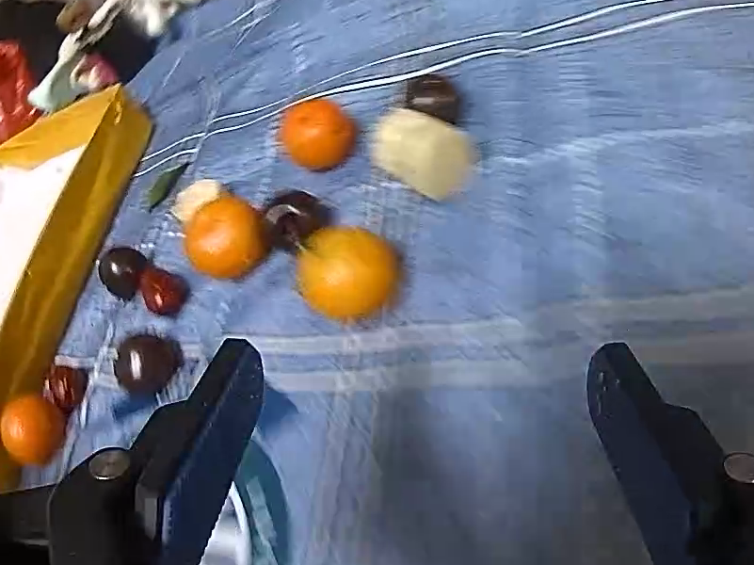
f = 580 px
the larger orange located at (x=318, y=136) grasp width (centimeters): 4
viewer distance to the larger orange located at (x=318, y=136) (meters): 0.25
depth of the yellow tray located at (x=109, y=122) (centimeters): 34
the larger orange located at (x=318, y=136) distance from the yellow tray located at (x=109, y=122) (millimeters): 188
